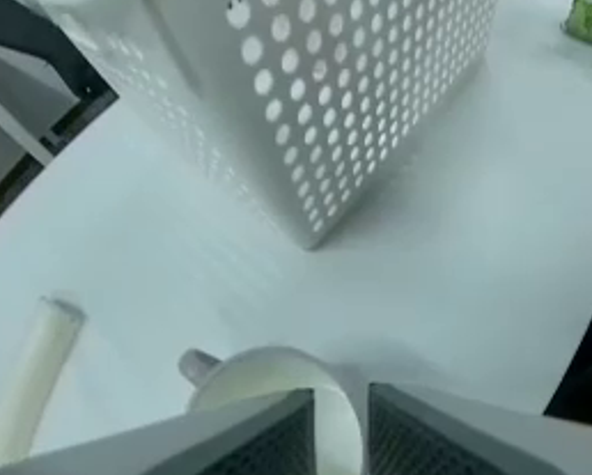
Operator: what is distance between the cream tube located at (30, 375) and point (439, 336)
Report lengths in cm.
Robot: 34.9
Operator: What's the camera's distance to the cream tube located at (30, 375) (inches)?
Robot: 10.9
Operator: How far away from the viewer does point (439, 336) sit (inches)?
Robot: 8.3
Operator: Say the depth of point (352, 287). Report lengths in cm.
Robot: 24.4
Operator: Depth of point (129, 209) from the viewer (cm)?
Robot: 34.7
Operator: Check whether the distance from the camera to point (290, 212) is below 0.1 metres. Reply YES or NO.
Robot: NO
